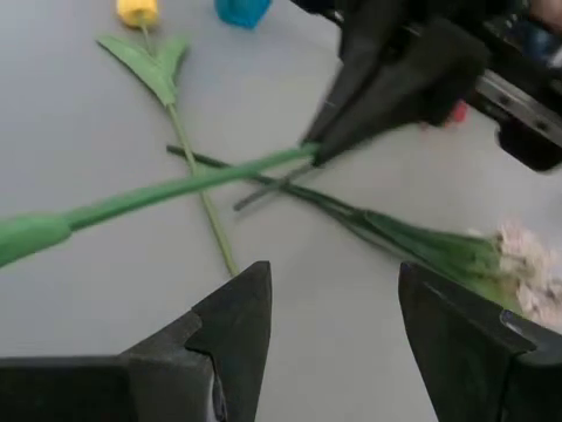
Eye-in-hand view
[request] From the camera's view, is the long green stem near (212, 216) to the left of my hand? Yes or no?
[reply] yes
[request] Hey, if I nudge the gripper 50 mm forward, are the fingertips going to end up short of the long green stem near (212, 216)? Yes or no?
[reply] yes
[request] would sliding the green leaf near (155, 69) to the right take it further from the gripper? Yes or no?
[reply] no
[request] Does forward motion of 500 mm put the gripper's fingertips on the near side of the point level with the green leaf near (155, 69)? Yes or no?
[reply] no
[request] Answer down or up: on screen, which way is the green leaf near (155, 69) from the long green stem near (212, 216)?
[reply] up
